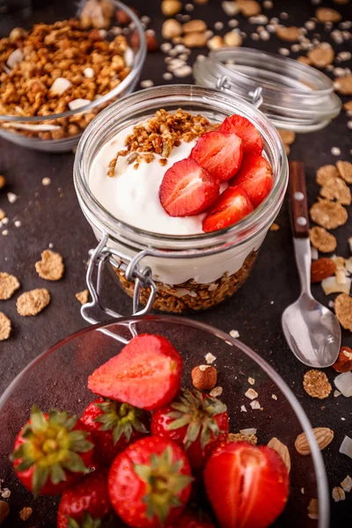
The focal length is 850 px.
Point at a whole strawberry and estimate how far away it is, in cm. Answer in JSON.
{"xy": [51, 451], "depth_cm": 34.5}
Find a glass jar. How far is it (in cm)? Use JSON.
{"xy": [178, 255], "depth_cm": 38.7}
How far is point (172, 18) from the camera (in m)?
0.579
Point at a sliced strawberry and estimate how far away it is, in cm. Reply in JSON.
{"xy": [141, 373], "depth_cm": 37.1}
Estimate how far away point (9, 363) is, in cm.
45.0
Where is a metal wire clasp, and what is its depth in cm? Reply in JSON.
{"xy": [129, 274], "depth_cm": 38.7}
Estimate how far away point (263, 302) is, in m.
0.469
